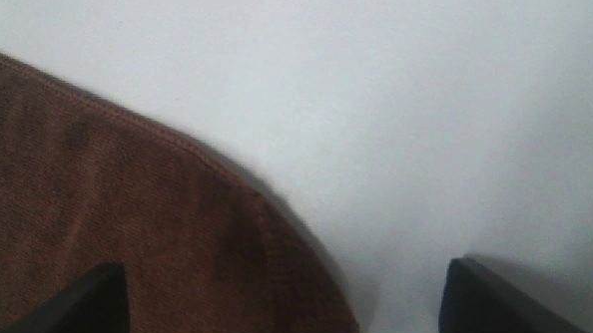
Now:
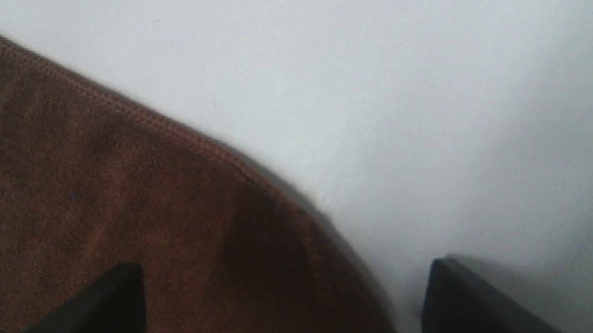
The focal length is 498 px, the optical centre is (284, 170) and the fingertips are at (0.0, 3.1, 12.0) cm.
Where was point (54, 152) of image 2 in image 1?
[35, 150]
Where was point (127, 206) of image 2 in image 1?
[101, 198]
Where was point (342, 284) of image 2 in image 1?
[294, 259]
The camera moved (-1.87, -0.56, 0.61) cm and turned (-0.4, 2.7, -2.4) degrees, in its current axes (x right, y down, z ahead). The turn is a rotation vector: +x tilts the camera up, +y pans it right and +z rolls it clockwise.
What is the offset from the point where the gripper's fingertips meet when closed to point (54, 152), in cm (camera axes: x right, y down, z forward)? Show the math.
Match in image 1: (35, 150)
Lens distortion: small
With the camera's turn undone = (35, 150) rotated by (0.4, -2.7, 2.4) degrees = (6, 135)
Shift in x = 6 − 54 = -48 px
Pixels from centre = 6 − 284 = -278 px
Depth = (focal length × move right − pixels from centre × move ahead) / shift = (498 × (-1.87) − (-278) × 0.61) / (-48) = (-931.26 − (-169.58)) / (-48) = -761.68 / (-48) = 15.9 cm
Right of the camera = (x − centre x) × depth / focal length = (54 − 284) × 15.9 / 498 = -7.3 cm
Down from the camera = (y − centre y) × depth / focal length = (152 − 170) × 15.9 / 498 = -0.6 cm
Offset = (right, down, depth) − fingertips = (-7.3, -0.6, 15.9) − (0.0, 3.1, 12.0) = (-7.3, -3.7, 3.9) cm
Between the fingers? no
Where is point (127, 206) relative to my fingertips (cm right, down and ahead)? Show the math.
Match in image 1: (101, 198)
Lens distortion: small
With the camera's turn undone = (101, 198) rotated by (0.4, -2.7, 2.4) degrees = (73, 187)
Shift in x = 73 − 127 = -54 px
Pixels from centre = 73 − 284 = -211 px
Depth = (focal length × move right − pixels from centre × move ahead) / shift = (498 × (-1.87) − (-211) × 0.61) / (-54) = (-931.26 − (-128.71)) / (-54) = -802.55 / (-54) = 14.9 cm
Right of the camera = (x − centre x) × depth / focal length = (127 − 284) × 14.9 / 498 = -4.7 cm
Down from the camera = (y − centre y) × depth / focal length = (206 − 170) × 14.9 / 498 = 1.1 cm
Offset = (right, down, depth) − fingertips = (-4.7, 1.1, 14.9) − (0.0, 3.1, 12.0) = (-4.7, -2.0, 2.9) cm
Between the fingers? no
